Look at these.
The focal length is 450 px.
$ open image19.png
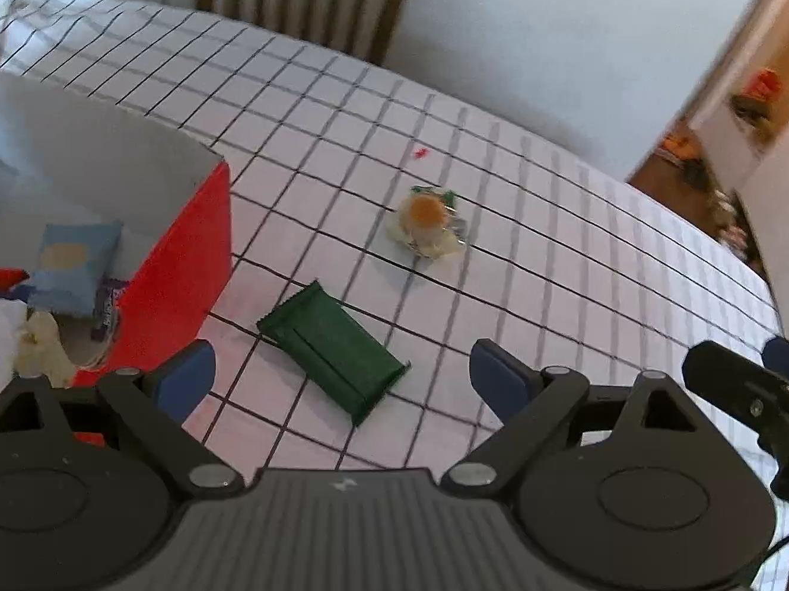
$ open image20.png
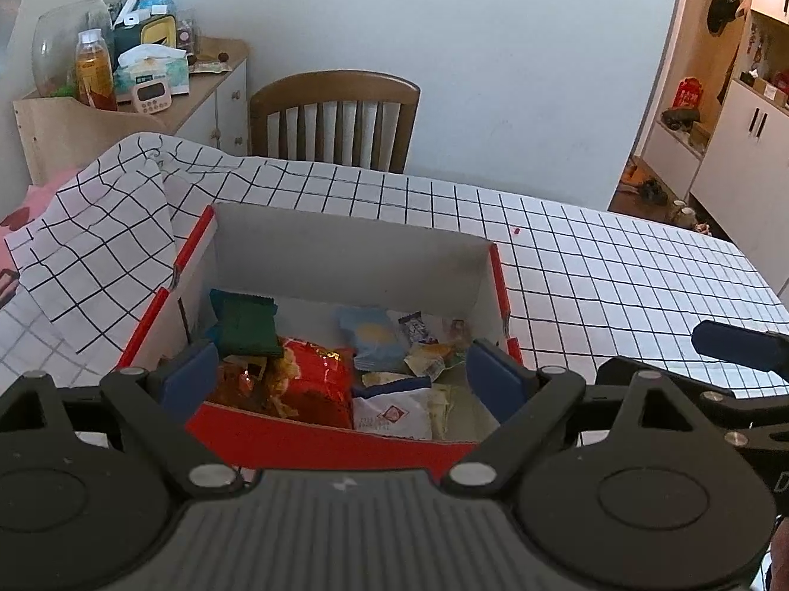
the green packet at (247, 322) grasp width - 5.2 centimeters
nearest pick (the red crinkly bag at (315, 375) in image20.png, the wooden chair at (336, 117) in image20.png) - the red crinkly bag
